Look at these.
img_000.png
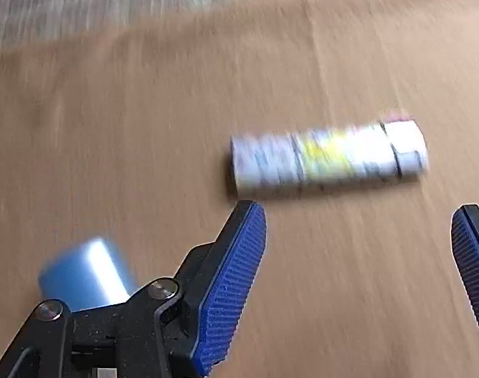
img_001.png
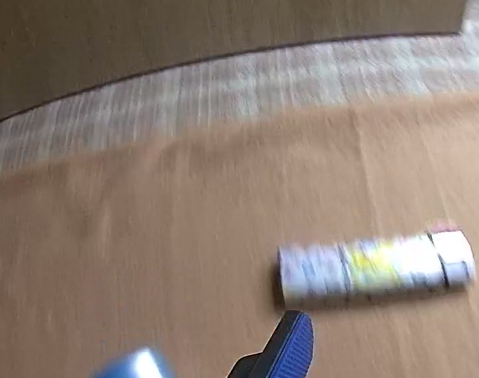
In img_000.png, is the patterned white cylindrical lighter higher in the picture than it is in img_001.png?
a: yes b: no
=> a
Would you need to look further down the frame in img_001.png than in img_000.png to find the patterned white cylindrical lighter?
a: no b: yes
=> b
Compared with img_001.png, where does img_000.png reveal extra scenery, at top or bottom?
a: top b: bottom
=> b
